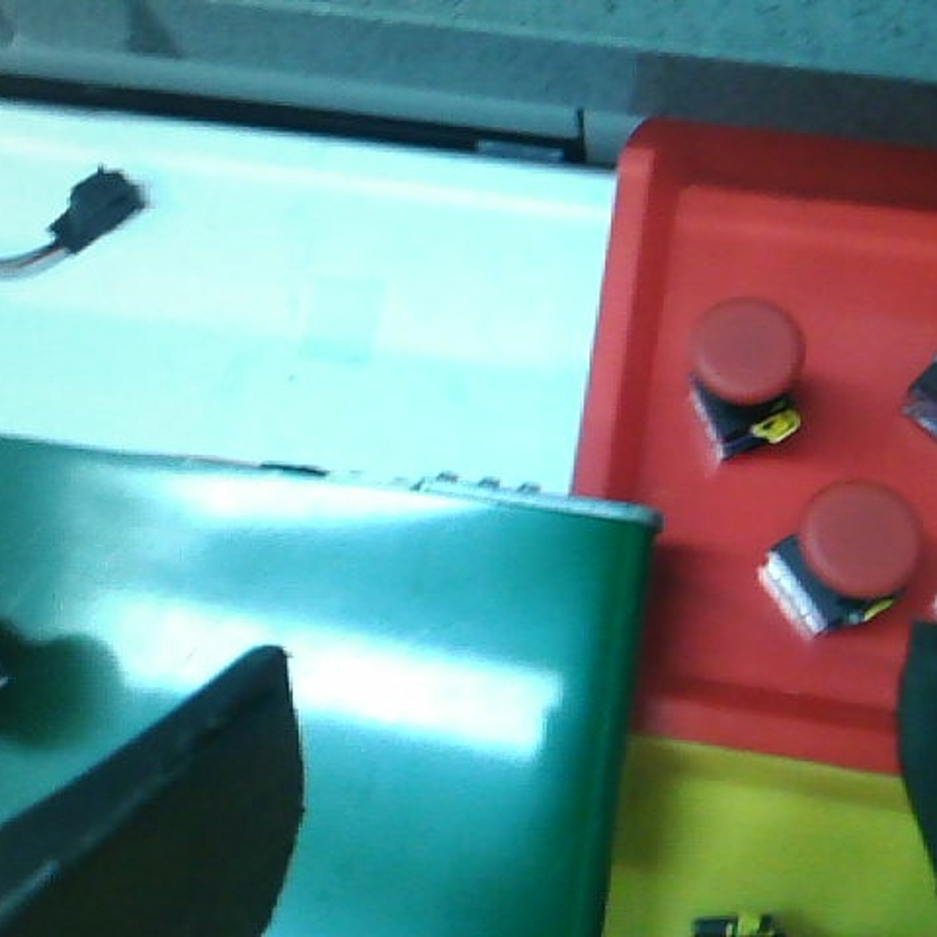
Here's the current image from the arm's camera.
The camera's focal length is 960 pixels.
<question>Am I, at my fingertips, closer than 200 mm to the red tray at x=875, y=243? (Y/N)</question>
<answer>N</answer>
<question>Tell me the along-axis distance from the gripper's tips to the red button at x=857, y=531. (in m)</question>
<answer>Approx. 0.175 m.</answer>
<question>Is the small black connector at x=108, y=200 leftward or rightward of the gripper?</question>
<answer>For the small black connector at x=108, y=200, it's left.</answer>
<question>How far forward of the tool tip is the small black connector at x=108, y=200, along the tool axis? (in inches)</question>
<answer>13.2 in.</answer>
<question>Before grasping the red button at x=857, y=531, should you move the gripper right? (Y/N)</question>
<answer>Y</answer>
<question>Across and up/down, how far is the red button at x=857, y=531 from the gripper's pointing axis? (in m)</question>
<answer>It's 0.079 m to the right and 0.060 m down in the gripper's frame.</answer>
